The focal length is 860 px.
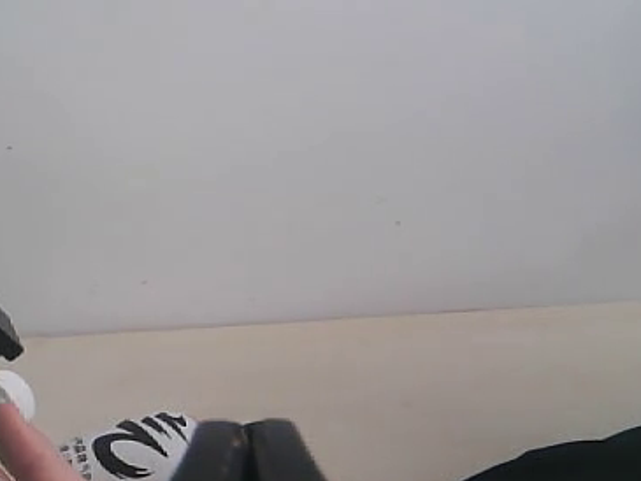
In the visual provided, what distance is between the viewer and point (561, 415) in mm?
544

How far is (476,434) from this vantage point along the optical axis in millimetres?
526

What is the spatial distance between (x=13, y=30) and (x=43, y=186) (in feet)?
0.375

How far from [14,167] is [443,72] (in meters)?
0.317

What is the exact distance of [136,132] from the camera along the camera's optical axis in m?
0.618

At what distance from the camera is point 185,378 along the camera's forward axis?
1.971ft

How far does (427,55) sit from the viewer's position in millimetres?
616

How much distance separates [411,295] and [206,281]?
0.162 metres

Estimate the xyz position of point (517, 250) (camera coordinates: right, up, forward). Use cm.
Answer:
(15.0, -0.8, 68.3)

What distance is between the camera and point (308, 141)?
2.076 feet

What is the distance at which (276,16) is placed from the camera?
0.595 meters

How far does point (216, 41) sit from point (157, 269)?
182 mm

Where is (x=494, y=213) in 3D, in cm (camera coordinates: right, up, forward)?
(13.0, 2.0, 66.9)

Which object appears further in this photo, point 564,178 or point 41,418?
point 564,178

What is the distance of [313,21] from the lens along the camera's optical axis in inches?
23.57

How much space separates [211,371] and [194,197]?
0.428 ft

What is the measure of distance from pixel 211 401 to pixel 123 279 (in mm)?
144

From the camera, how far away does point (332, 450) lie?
515 millimetres

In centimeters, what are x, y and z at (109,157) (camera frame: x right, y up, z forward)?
(-15.4, 6.1, 62.4)
